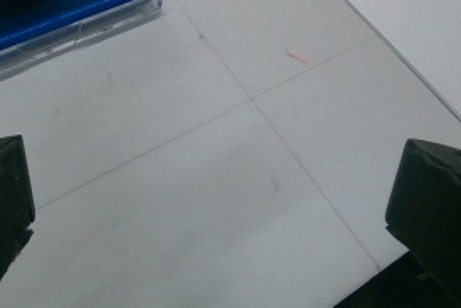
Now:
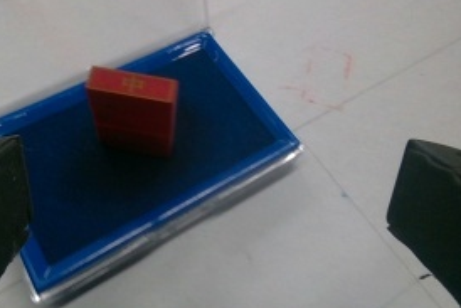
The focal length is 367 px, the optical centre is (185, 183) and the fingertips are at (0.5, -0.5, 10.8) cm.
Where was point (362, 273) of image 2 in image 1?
[205, 92]
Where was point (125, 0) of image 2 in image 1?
out of view
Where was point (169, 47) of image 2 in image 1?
out of view
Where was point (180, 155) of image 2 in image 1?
out of view
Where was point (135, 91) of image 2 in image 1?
out of view
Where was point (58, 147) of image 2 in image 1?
out of view
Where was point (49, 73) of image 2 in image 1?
out of view
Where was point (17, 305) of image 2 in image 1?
out of view
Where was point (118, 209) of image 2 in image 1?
out of view
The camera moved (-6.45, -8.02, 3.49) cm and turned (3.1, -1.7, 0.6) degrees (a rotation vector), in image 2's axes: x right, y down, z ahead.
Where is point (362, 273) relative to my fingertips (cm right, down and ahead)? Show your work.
Same point in image 1: (205, 92)
Lens distortion: small
With the camera's turn undone = (205, 92) rotated by (-3.1, 1.7, -0.6) degrees = (215, 112)
Parallax in y = 112 - 273 = -161 px
Pixels from centre = 112 - 183 = -71 px
Depth = (focal length · move down - pixels from centre · move ahead) / parallax = (367 · (-8.02) - (-71) · 3.49) / (-161) = (-2943.34 - (-247.79)) / (-161) = -2695.55 / (-161) = 16.7 cm
Right of the camera = (x - centre x) · depth / focal length = (362 - 185) · 16.7 / 367 = 8.1 cm
Down from the camera = (y - centre y) · depth / focal length = (273 - 183) · 16.7 / 367 = 4.1 cm
From the fingertips = (right, down, depth) - fingertips = (8.1, 4.1, 16.7) - (0.5, -0.5, 10.8) = (7.6, 4.6, 5.9) cm
Between the fingers? no
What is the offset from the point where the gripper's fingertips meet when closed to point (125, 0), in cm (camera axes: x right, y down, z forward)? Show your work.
Same point in image 1: out of view, so can't triangulate
Estimated depth ≈ 22.9 cm
Right of the camera = (x - centre x) · depth / focal length = (125 - 185) · 22.9 / 367 = -3.7 cm
Down from the camera = (y - centre y) · depth / focal length = (0 - 183) · 22.9 / 367 = -11.4 cm
From the fingertips = (right, down, depth) - fingertips = (-3.7, -11.4, 22.9) - (0.5, -0.5, 10.8) = (-4.2, -10.9, 12.1) cm
Between the fingers? no
